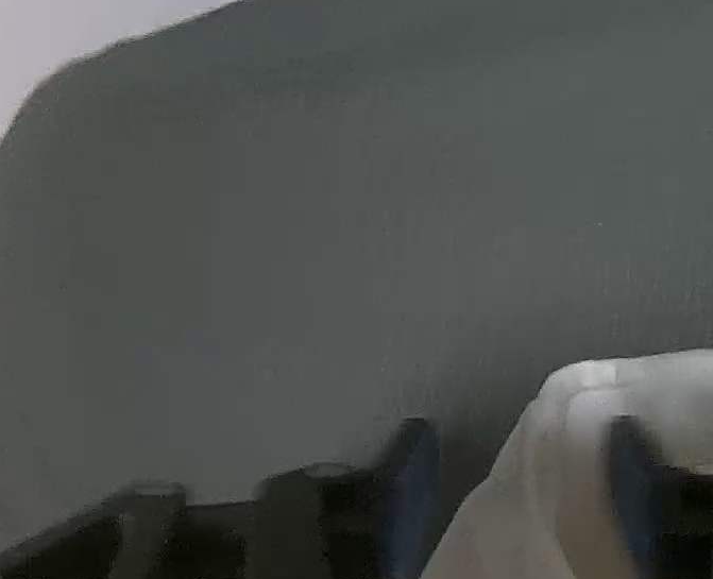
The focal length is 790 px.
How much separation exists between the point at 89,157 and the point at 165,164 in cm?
8.9

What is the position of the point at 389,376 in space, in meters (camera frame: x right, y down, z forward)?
(0.009, 0.024, 0.222)

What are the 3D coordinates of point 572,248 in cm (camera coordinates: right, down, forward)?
(5.5, -1.1, 19.8)

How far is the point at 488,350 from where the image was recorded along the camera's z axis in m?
0.202

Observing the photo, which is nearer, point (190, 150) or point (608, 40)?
point (608, 40)

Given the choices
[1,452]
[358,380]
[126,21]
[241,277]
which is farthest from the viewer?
[126,21]

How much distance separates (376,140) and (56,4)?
0.487 m

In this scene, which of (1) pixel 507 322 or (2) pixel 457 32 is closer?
(1) pixel 507 322

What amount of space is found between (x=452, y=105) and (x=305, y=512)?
0.605 feet

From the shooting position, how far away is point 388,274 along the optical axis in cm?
23.9

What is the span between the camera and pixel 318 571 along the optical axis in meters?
0.077

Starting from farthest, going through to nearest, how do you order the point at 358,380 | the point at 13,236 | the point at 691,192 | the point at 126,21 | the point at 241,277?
the point at 126,21, the point at 13,236, the point at 241,277, the point at 358,380, the point at 691,192

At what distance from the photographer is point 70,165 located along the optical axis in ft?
1.447

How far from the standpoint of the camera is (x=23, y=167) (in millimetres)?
495

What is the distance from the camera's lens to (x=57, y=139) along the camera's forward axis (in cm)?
47.4

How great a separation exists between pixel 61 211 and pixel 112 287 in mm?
99

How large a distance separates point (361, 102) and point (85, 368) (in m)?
0.168

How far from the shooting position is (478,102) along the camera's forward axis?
244mm

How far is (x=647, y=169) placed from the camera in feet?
0.631

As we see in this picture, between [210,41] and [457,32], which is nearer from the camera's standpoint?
[457,32]

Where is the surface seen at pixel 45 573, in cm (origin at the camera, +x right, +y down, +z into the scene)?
(-3.5, 3.0, 7.8)

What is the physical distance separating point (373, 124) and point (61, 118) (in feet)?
0.971

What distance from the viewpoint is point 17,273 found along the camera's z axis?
1.412 feet
